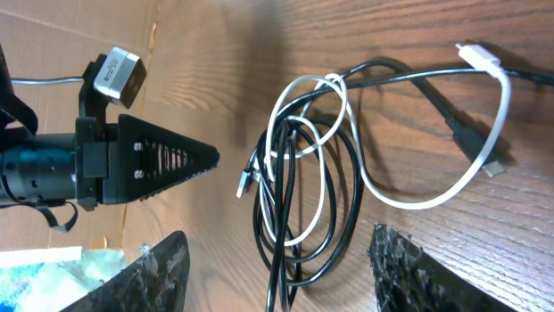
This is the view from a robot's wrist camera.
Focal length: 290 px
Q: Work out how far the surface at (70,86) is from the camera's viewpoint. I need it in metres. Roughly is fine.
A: 0.73 metres
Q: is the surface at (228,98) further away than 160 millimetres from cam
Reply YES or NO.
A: YES
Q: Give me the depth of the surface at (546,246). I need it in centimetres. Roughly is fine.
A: 12 centimetres
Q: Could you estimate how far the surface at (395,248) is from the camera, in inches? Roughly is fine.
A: 3 inches
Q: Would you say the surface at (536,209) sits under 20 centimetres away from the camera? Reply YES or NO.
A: YES
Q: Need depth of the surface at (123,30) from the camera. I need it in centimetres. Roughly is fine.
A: 77 centimetres
